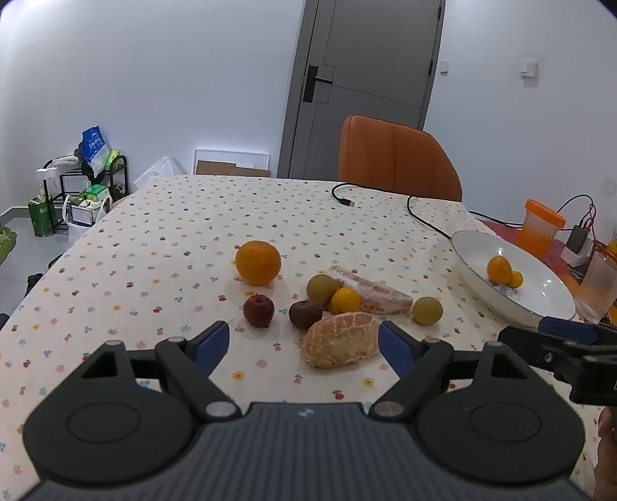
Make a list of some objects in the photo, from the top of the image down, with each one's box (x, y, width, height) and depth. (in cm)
- brown leather chair: [339, 115, 123, 87]; 69.2 cm
- orange plastic container: [517, 199, 49, 61]; 42.7 cm
- white bowl: [451, 230, 125, 98]; 30.7 cm
- orange fruit: [235, 241, 46, 45]; 24.4 cm
- orange fruit: [487, 256, 25, 29]; 30.9 cm
- small yellow fruit: [507, 271, 16, 18]; 31.4 cm
- olive green round fruit: [307, 274, 32, 30]; 24.1 cm
- small yellow fruit: [330, 287, 31, 27]; 23.3 cm
- dark brown round fruit: [243, 294, 32, 34]; 20.9 cm
- olive green round fruit: [413, 296, 30, 30]; 23.6 cm
- dark brown round fruit: [289, 299, 35, 31]; 21.2 cm

